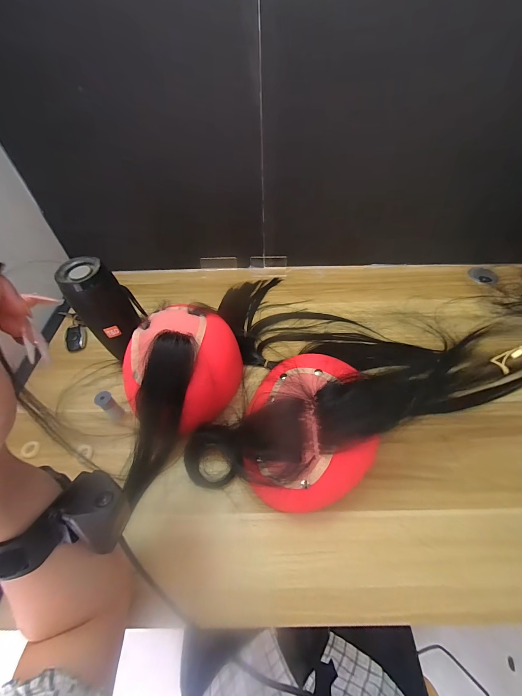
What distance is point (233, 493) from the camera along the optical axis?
0.365 meters

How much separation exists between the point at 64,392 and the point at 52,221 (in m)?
0.344

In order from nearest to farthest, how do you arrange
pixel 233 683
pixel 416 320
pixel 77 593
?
pixel 77 593 < pixel 233 683 < pixel 416 320

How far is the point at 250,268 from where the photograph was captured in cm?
66.3

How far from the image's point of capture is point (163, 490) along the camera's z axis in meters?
0.367

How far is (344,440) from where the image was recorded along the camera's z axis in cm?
28.8

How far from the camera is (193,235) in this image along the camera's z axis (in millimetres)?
617

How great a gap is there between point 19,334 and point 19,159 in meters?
0.507

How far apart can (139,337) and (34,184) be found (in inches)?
15.24

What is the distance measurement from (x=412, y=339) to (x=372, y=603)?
38.3 centimetres

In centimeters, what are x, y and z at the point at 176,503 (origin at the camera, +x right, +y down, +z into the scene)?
(-10.5, 19.4, 35.6)

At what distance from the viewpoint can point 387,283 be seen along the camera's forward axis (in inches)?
24.56

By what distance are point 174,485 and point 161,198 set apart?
51.1cm

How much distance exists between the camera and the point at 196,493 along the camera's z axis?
1.199 feet

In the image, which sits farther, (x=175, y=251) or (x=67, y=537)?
(x=175, y=251)

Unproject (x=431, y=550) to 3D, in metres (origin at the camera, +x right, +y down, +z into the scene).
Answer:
(0.196, 0.233, 0.328)

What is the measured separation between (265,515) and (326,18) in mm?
760

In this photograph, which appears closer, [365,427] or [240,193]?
[365,427]

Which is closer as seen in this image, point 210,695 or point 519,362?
point 519,362

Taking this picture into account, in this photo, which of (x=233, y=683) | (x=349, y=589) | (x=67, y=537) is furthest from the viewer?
(x=233, y=683)

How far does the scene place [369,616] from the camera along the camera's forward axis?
304 millimetres

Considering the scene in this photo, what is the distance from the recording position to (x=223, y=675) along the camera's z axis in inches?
15.96

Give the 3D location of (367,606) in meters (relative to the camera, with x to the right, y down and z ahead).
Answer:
(0.115, 0.279, 0.307)
